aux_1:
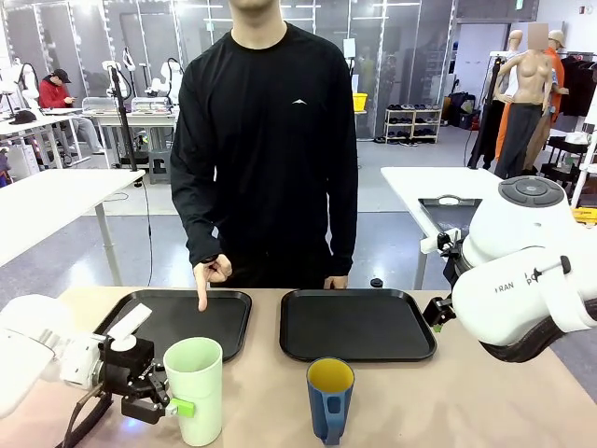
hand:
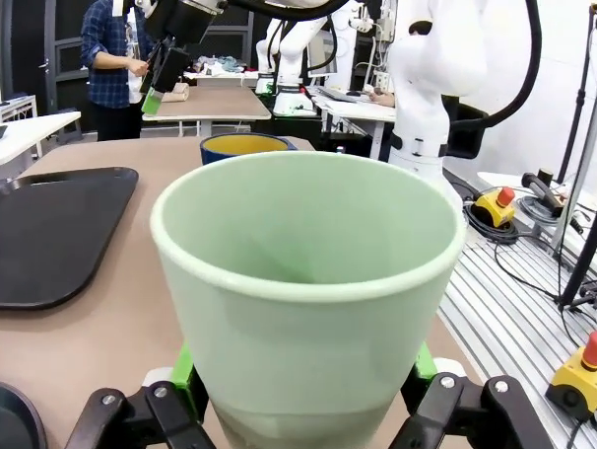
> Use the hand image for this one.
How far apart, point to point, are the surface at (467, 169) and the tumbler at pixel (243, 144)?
About 3.37 m.
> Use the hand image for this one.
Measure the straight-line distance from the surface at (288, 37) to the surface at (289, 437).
About 1.72 m.
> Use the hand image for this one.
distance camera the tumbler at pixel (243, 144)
About 0.31 m.
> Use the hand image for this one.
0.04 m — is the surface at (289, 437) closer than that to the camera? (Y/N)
N.
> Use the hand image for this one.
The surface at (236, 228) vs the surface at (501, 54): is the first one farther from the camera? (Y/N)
N.
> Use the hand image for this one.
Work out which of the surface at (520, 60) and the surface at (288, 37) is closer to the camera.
The surface at (288, 37).
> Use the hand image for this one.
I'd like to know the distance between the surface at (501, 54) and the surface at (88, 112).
About 4.79 m.
